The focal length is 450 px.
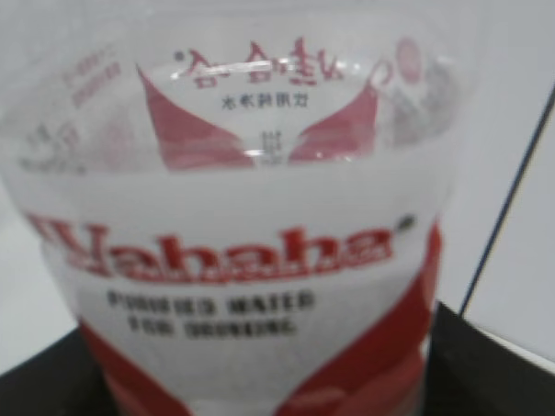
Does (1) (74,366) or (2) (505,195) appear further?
(2) (505,195)

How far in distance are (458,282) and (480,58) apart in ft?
0.501

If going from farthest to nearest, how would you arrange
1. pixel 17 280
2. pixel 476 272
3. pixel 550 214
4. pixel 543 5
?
pixel 17 280
pixel 476 272
pixel 550 214
pixel 543 5

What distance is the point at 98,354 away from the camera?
7.8 cm

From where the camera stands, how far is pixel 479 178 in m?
0.268

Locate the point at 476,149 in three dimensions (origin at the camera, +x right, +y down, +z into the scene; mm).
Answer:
(114, -34, 260)

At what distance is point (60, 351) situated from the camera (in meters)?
0.078

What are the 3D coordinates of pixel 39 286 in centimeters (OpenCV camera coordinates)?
(-18.2, 5.9, 34.9)

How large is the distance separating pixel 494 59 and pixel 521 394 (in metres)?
0.212

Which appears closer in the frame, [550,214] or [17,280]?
[550,214]

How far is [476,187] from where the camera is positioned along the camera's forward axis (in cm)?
27.2

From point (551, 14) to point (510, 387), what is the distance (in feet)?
0.682

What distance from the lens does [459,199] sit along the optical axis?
0.282 meters

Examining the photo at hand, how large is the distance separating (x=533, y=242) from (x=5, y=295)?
0.364 meters

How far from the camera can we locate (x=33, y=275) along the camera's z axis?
0.357m

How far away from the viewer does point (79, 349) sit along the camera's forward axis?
0.258 feet

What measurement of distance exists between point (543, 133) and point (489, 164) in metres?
0.032

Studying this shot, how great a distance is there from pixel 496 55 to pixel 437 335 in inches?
7.82

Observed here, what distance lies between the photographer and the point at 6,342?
308 millimetres

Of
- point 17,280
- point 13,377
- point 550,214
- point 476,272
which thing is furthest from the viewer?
point 17,280

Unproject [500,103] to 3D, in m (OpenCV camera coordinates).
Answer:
(0.119, -0.056, 0.241)

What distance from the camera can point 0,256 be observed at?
373 mm
